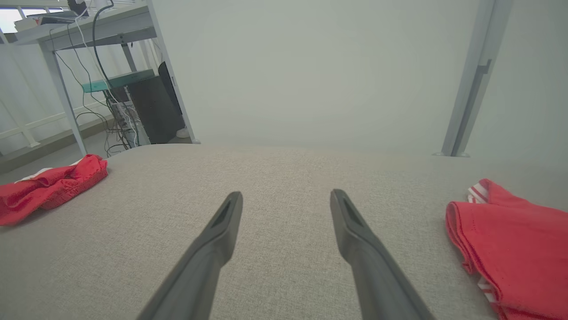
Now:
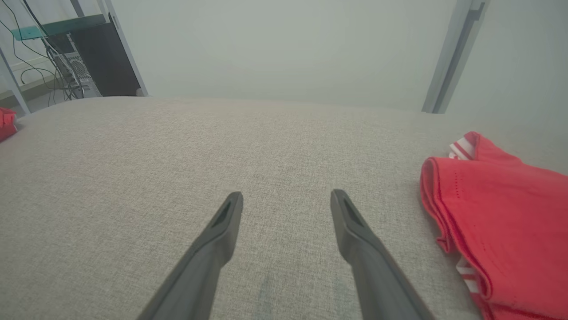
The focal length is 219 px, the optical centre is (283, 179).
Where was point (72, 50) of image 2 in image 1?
[127, 99]
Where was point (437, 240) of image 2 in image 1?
[462, 264]
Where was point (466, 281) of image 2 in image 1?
[485, 294]
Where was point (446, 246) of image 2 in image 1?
[469, 269]
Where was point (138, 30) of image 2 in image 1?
[191, 87]
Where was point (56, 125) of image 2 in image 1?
[141, 170]
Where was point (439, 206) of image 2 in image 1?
[462, 239]
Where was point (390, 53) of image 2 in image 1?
[409, 102]
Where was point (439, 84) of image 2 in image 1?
[456, 127]
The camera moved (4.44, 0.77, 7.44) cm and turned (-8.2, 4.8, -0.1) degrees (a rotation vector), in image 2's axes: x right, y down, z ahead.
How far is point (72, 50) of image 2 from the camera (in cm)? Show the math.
In image 1: (127, 99)
Lens distortion: too large to triangulate
Depth ≈ 114.6 cm
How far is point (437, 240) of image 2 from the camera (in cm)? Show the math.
In image 1: (462, 264)
Lens distortion: too large to triangulate
Depth ≈ 15.6 cm
